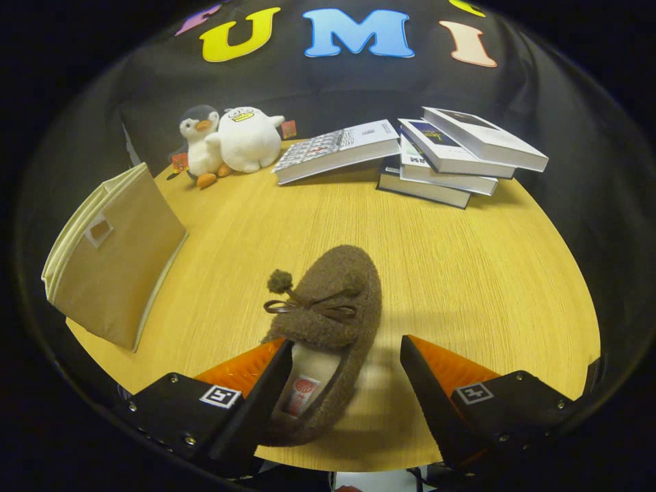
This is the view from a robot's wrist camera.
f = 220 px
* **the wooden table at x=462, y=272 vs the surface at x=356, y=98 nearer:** wooden table at x=462, y=272
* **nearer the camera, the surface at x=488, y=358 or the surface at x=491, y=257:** surface at x=488, y=358
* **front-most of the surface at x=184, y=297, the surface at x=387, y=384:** surface at x=387, y=384
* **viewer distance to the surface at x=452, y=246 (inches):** 10.9
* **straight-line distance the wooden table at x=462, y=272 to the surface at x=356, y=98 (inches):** 27.0
